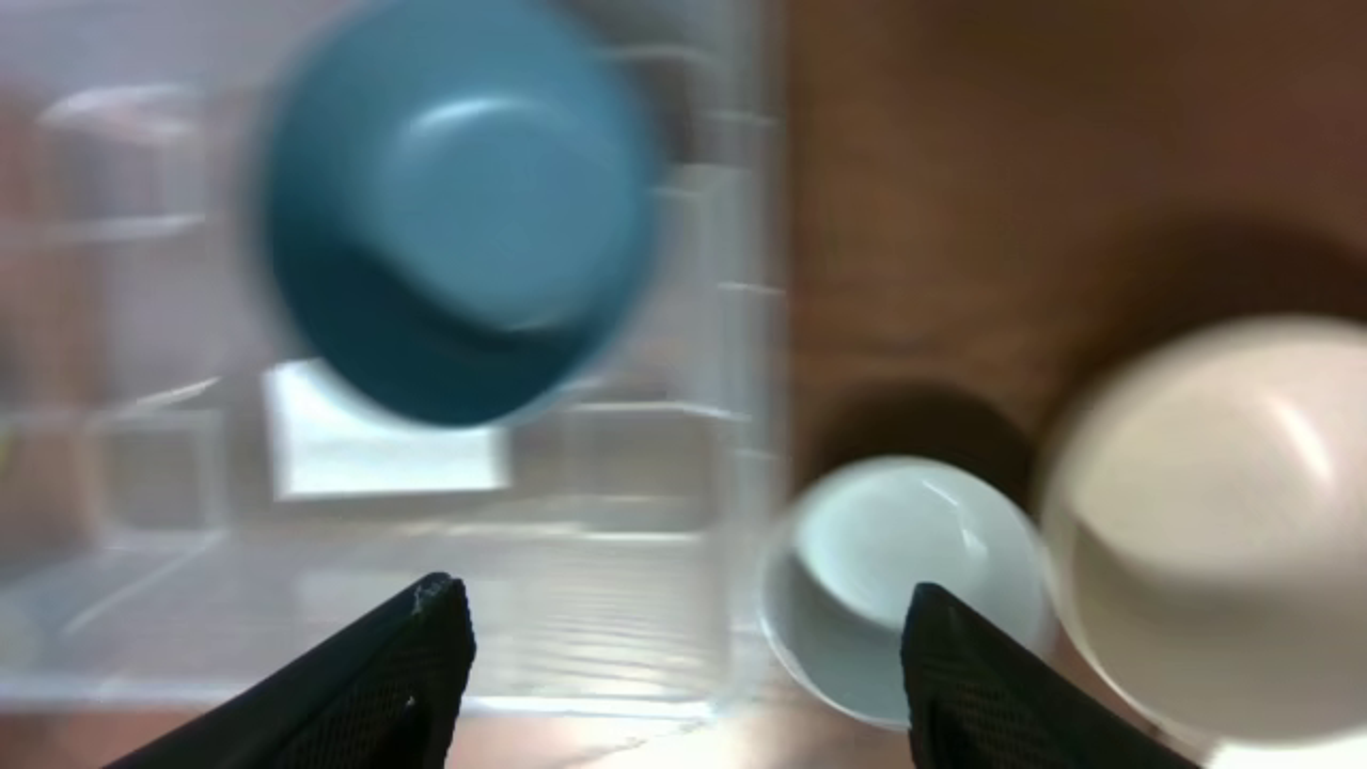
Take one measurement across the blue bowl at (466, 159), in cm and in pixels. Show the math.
Physical size: about 16.1 cm
Opposite edges: (263, 212), (654, 212)
Apparent size = 654 - 263 = 391 px
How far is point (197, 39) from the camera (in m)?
0.35
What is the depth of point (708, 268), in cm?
34.0
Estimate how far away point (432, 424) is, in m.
0.28
